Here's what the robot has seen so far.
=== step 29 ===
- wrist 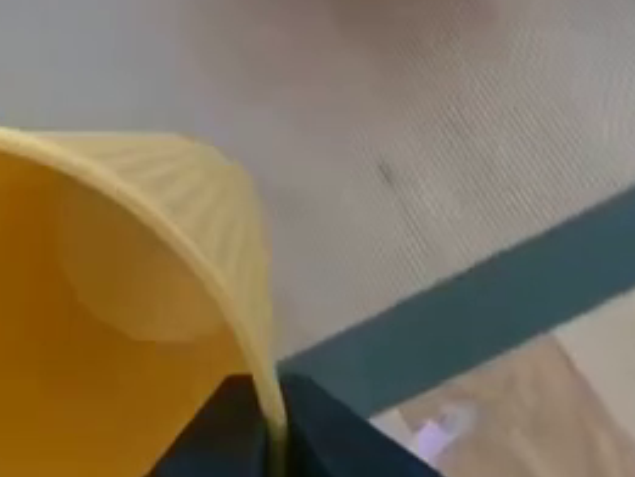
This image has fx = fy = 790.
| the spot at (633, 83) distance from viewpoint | 249 mm |
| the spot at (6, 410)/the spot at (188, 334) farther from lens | The spot at (188, 334) |
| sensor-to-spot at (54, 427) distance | 142 mm |
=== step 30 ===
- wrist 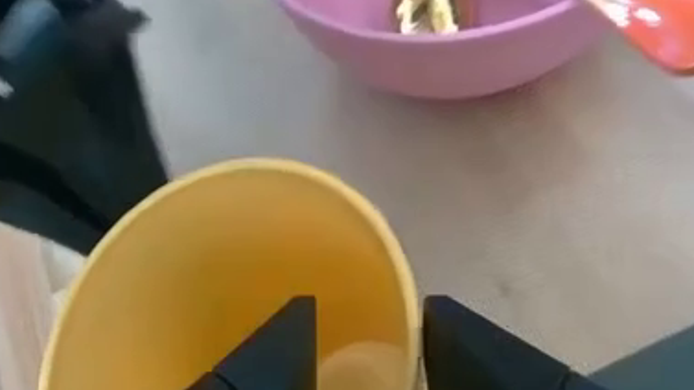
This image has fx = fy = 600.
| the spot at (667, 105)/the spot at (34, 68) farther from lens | The spot at (667, 105) |
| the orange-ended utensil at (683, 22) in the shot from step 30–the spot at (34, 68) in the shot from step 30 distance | 153 mm |
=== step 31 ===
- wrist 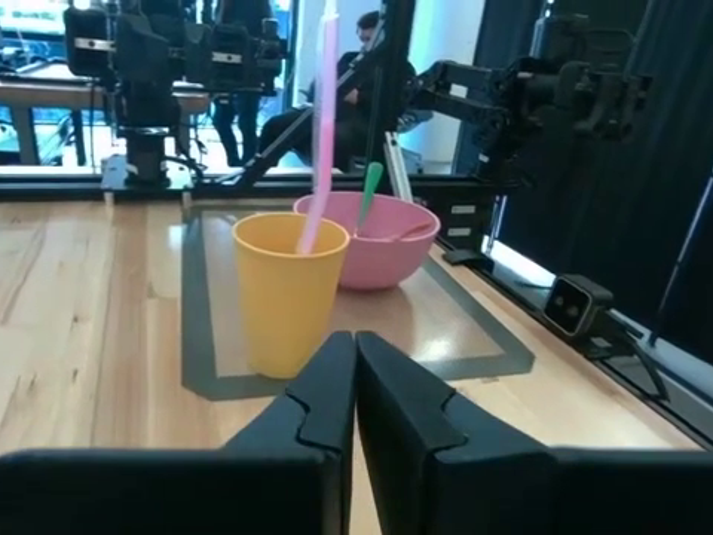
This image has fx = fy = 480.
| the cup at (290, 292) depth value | 320 mm |
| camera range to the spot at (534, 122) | 848 mm |
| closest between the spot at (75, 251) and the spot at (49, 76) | The spot at (75, 251) |
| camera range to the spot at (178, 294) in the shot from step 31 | 454 mm |
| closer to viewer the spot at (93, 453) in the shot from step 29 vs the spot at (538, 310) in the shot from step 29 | The spot at (93, 453) in the shot from step 29 |
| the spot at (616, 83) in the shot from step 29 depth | 249 mm |
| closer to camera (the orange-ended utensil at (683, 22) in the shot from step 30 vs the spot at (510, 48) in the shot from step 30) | The orange-ended utensil at (683, 22) in the shot from step 30 |
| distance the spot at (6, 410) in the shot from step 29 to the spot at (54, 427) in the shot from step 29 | 10 mm |
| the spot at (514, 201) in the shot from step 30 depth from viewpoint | 228 mm |
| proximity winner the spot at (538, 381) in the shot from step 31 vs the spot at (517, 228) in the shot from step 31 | The spot at (538, 381) in the shot from step 31 |
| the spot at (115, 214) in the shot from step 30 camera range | 170 mm |
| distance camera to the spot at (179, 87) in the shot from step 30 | 294 mm |
